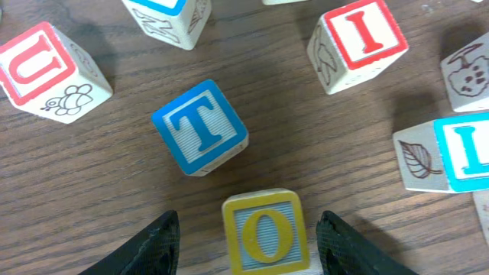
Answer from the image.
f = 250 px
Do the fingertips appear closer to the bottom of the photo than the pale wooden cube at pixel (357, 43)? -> Yes.
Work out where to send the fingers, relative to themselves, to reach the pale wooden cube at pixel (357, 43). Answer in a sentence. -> The fingertips will meet the pale wooden cube at pixel (357, 43) after a gripper-frame move of 5 centimeters right, 6 centimeters up and 4 centimeters forward.
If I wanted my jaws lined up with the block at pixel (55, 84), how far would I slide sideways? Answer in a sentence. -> Measured left/right from the fingertips, the block at pixel (55, 84) sits 8 centimeters left.
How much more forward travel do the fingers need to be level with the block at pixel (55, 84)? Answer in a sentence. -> The remaining forward travel before the fingers are even with the block at pixel (55, 84) is 3 centimeters.
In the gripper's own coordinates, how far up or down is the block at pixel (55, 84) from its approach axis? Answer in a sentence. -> To line the gripper up with the block at pixel (55, 84) in its own frame, it must move 5 centimeters up.
